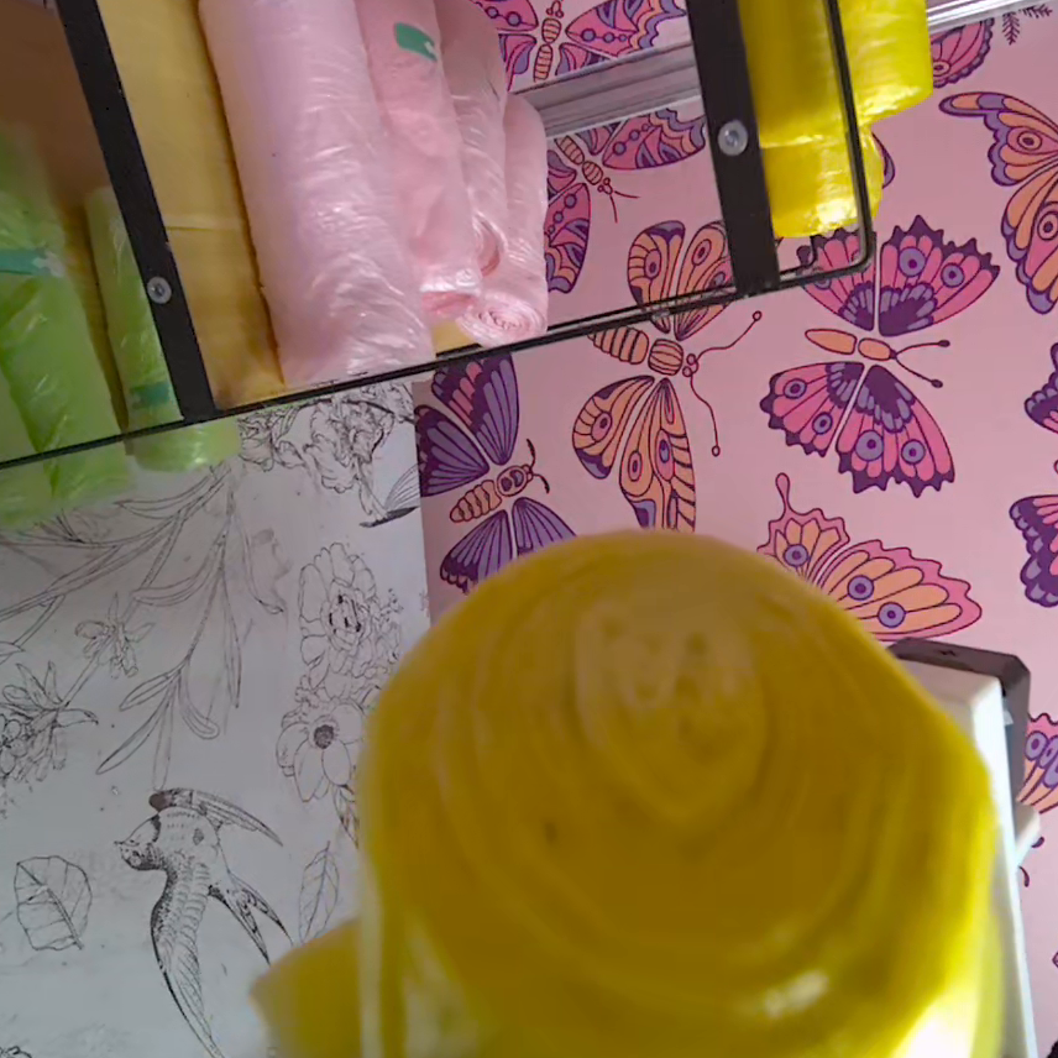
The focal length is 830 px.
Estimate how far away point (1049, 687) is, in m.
0.67
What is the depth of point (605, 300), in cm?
80.9
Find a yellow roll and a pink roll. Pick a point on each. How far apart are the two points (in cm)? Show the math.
Yellow roll: at (647, 1015), depth: about 5.8 cm
Pink roll: at (276, 5), depth: about 26.4 cm
Gap in the image plane: about 21.2 cm
Depth gap = 26.4 - 5.8 = 20.6 cm
Total distance = sqrt(gap in the image plane^2 + depth gap^2) = sqrt(21.2^2 + 20.6^2) = 29.6 cm
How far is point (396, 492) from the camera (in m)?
0.72
